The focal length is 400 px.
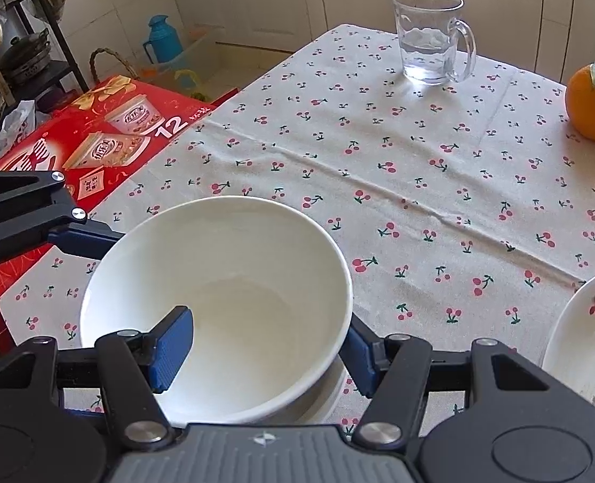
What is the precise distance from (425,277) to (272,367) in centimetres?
14.8

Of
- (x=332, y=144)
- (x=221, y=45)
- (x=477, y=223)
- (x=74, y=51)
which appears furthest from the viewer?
(x=221, y=45)

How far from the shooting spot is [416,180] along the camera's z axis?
32.2cm

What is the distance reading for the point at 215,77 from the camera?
1.66m

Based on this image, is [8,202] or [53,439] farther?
[8,202]

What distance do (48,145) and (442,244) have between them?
566mm

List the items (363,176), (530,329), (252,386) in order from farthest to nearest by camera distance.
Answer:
1. (363,176)
2. (530,329)
3. (252,386)

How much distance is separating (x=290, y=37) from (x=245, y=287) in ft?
4.88

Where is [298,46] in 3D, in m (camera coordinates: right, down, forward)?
(0.015, -0.762, 1.427)

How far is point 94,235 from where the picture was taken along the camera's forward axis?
0.17m

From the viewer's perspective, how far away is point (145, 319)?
159 mm

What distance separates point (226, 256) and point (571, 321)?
195 mm

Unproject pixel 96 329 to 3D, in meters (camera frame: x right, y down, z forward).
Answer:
(-0.077, 0.035, 0.137)

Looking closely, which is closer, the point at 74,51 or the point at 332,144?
the point at 332,144

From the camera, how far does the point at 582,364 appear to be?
19.1 cm

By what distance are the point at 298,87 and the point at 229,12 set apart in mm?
1349

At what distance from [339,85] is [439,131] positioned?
136 mm

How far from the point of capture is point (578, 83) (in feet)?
0.98

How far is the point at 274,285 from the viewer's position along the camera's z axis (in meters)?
0.17

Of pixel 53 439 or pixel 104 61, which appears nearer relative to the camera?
pixel 53 439

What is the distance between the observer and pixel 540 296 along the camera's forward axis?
0.24 meters

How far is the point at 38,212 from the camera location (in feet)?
0.51

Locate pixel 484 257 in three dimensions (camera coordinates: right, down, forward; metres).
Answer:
(0.135, 0.012, 0.265)
